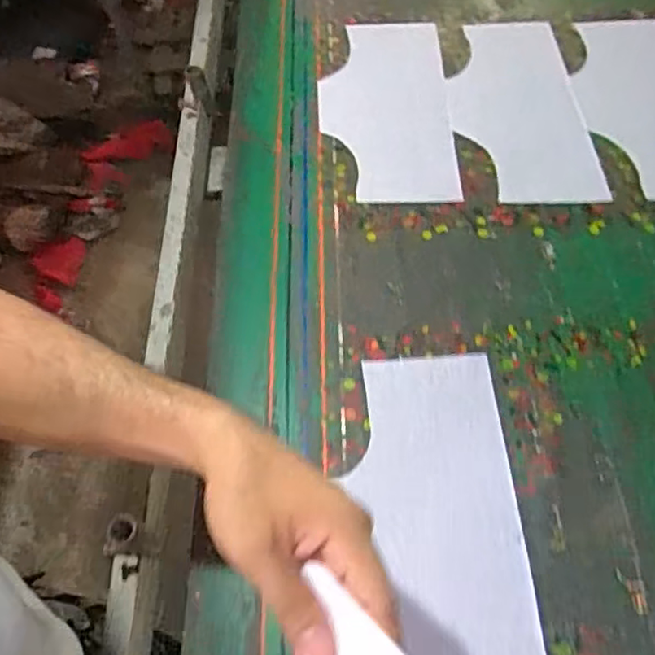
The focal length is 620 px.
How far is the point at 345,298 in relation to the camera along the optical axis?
586 mm

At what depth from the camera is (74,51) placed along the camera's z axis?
2.20 meters

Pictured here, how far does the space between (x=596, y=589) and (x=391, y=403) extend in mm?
206

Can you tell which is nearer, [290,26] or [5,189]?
[290,26]

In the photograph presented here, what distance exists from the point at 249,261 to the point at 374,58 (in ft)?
0.97

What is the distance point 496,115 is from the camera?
0.71m

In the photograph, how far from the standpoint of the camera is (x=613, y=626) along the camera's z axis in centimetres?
43.2

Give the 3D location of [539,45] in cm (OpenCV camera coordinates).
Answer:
(27.0, -35.8, 77.5)

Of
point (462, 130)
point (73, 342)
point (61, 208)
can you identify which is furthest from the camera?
point (61, 208)

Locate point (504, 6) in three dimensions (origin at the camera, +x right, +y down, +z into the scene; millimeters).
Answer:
(250, -454, 866)

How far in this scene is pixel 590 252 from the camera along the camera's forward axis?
0.61 meters

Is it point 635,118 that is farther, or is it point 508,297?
point 635,118

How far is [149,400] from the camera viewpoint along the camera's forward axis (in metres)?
0.36

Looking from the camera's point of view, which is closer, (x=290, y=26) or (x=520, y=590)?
(x=520, y=590)

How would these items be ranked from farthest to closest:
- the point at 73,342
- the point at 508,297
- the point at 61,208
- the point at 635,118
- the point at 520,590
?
the point at 61,208 → the point at 635,118 → the point at 508,297 → the point at 520,590 → the point at 73,342

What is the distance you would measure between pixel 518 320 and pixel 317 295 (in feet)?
0.62

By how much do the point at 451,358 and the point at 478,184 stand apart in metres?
0.22

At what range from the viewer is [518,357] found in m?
0.55

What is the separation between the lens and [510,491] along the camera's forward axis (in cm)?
48.2

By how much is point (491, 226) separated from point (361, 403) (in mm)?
241

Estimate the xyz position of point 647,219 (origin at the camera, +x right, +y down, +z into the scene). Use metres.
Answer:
(0.331, -0.112, 0.627)

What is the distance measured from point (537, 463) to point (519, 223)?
25.7cm

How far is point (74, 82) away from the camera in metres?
2.19
